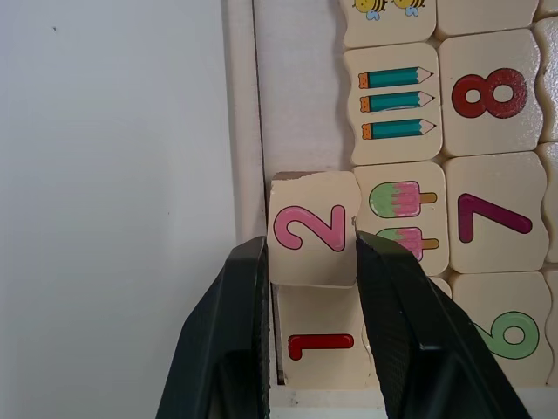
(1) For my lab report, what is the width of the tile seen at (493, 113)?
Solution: 26 millimeters
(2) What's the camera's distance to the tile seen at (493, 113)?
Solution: 103 millimeters
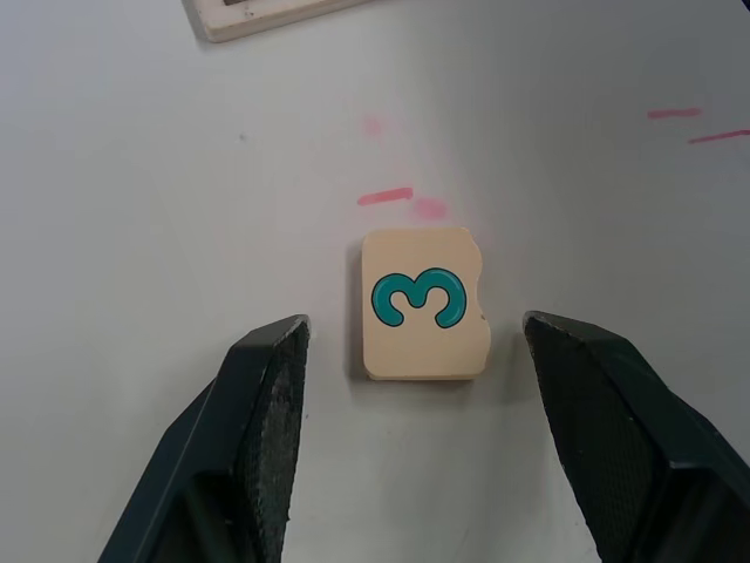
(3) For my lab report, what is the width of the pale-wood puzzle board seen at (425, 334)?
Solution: 26 millimeters
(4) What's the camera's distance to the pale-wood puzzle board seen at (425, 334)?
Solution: 101 millimeters
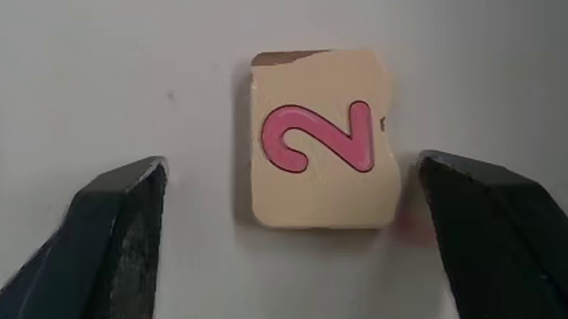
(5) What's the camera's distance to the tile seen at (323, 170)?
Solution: 103 millimeters
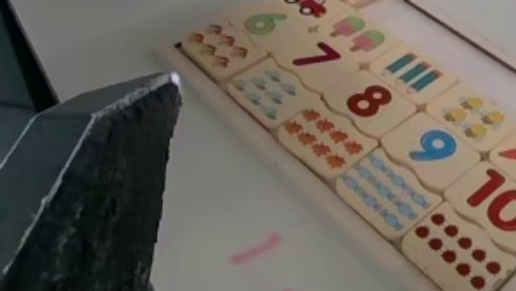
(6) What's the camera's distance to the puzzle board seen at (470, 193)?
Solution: 268 millimeters
